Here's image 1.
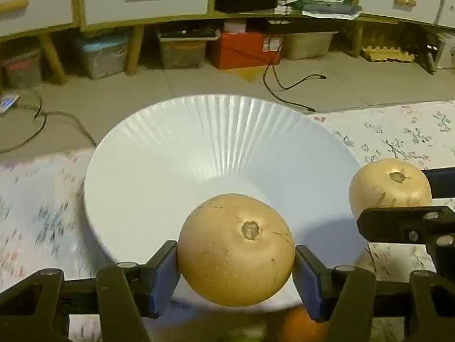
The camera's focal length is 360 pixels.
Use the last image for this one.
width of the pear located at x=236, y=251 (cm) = 4.9
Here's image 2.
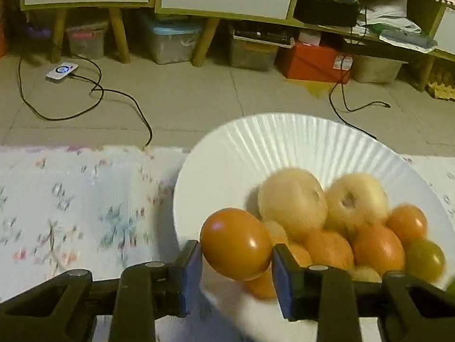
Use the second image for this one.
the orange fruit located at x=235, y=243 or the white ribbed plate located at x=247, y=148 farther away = white ribbed plate
